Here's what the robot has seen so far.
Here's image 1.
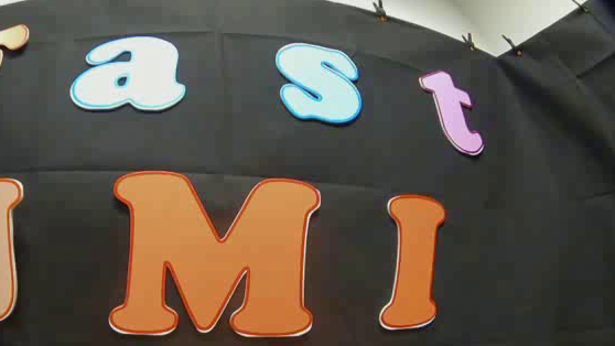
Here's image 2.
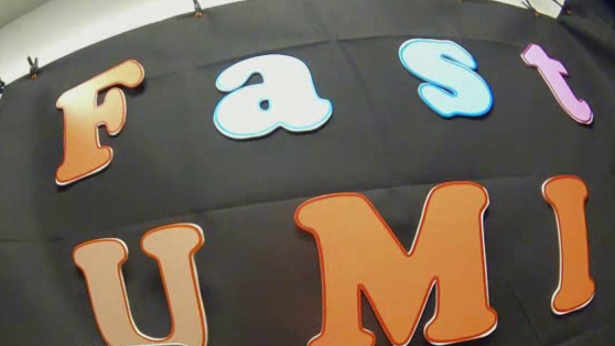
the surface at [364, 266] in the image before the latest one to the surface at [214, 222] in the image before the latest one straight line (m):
0.30
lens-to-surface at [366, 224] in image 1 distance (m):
0.67
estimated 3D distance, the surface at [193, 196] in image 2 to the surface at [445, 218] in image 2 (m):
0.50
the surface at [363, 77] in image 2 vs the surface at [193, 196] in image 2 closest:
surface at [193, 196] in image 2
